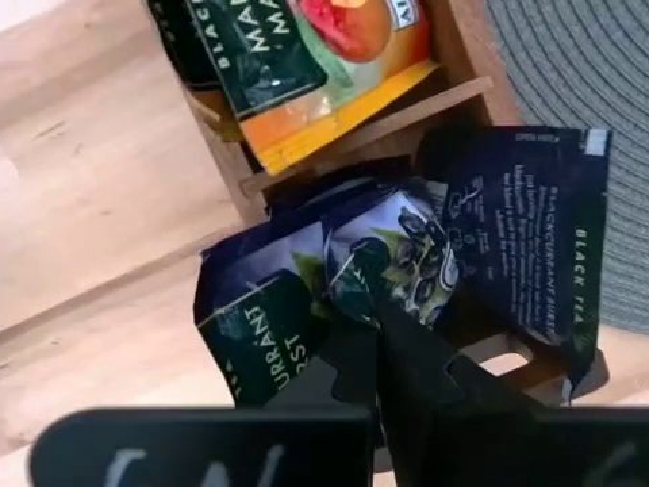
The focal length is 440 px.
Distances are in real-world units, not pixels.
Distance (point (157, 149), point (111, 57)): 35 millimetres
depth of point (111, 57): 156 millimetres
Euclidean distance point (330, 204) to point (15, 89): 130 millimetres
farther from camera (point (15, 89) vs point (267, 313)): Point (15, 89)
depth of point (330, 204): 106 millimetres
point (157, 149) camera depth: 162 millimetres
point (615, 287) depth (from camera): 175 millimetres
point (602, 104) z-depth: 162 millimetres
